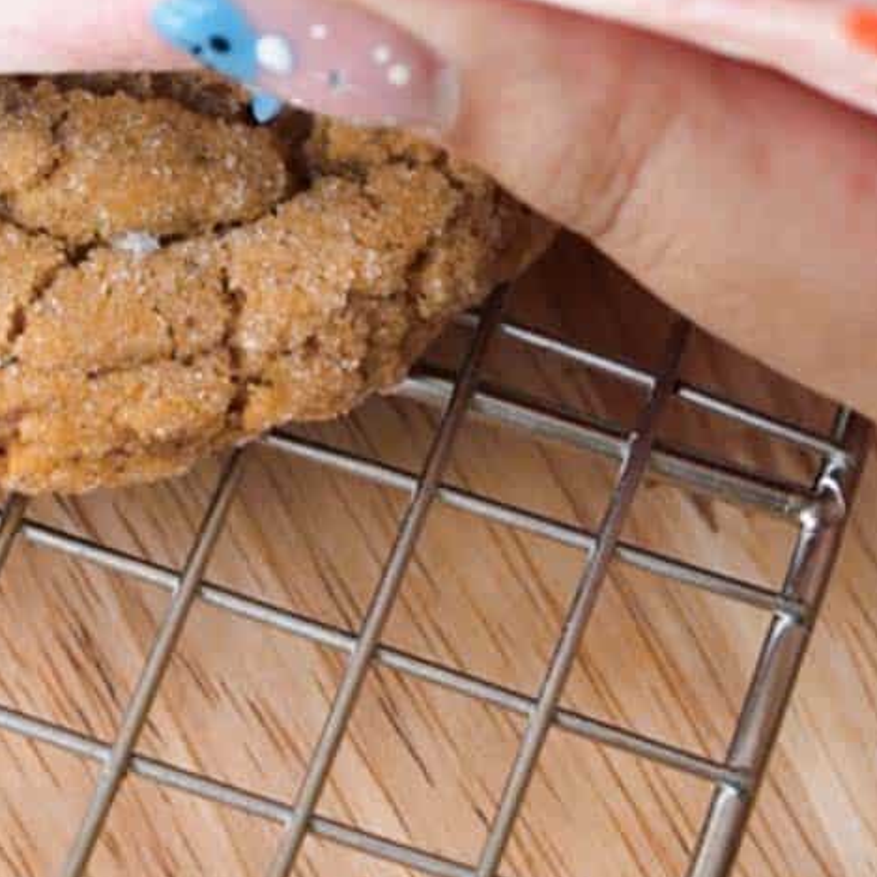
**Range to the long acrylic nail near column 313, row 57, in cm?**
Approx. 28.4 centimetres

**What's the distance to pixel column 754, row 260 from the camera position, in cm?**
Approx. 28.5 centimetres

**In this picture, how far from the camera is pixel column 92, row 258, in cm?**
Approx. 32.7 centimetres

